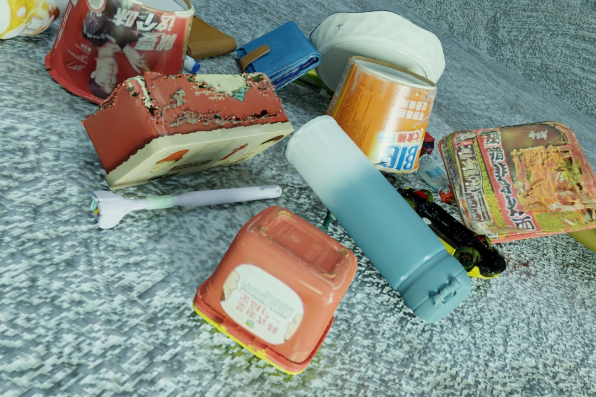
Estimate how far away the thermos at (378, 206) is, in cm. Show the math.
Edges: (301, 126), (454, 309)
Actual size across the line of sight ~ 22.7 cm
Size in pixels = sqrt((454 - 301)**2 + (309 - 126)**2) = 239 px
Focal length ~ 510 px
Distance from the camera = focal length * actual size / size in pixels = 510 * 22.7 / 239 = 48.4 cm
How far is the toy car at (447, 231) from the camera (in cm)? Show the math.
Edges: (420, 189), (495, 276)
Actual size across the line of sight ~ 12.9 cm
Size in pixels = sqrt((495 - 420)**2 + (276 - 189)**2) = 115 px
Distance from the camera = focal length * actual size / size in pixels = 510 * 12.9 / 115 = 57.2 cm
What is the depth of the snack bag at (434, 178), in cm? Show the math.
Edges: (418, 161), (455, 202)
Actual size across the line of sight ~ 7.9 cm
Size in pixels = sqrt((455 - 418)**2 + (202 - 161)**2) = 55 px
Distance from the camera = focal length * actual size / size in pixels = 510 * 7.9 / 55 = 73.3 cm
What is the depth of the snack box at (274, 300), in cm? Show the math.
Edges: (319, 229), (240, 345)
Actual size across the line of sight ~ 9.6 cm
Size in pixels = sqrt((319 - 240)**2 + (345 - 229)**2) = 140 px
Distance from the camera = focal length * actual size / size in pixels = 510 * 9.6 / 140 = 35.0 cm
